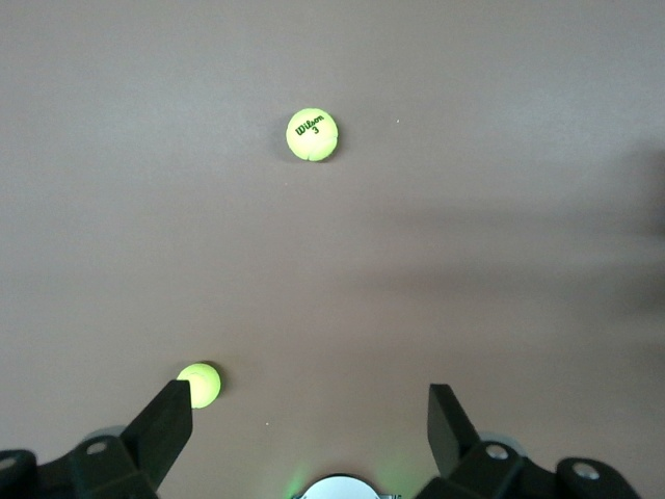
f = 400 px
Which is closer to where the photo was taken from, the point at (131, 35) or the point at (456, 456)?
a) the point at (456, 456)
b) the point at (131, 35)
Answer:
a)
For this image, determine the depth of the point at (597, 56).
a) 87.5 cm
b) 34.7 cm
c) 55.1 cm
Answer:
c)
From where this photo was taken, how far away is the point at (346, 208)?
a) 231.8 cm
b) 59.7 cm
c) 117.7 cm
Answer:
b)
